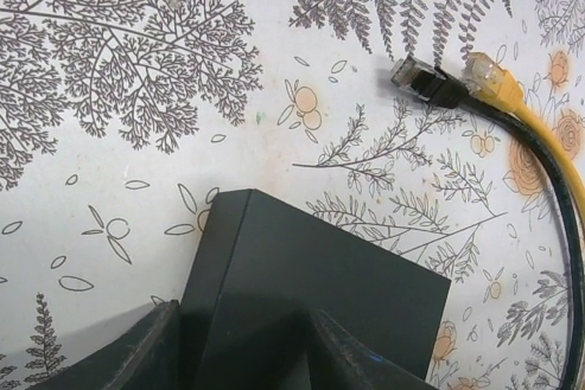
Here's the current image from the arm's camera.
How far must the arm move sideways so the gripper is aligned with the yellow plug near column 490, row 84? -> 10.6 cm to the right
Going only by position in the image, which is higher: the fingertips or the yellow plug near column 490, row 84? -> the yellow plug near column 490, row 84
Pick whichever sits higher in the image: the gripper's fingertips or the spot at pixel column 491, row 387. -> the gripper's fingertips
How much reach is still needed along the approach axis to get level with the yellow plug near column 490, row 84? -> 10.7 cm
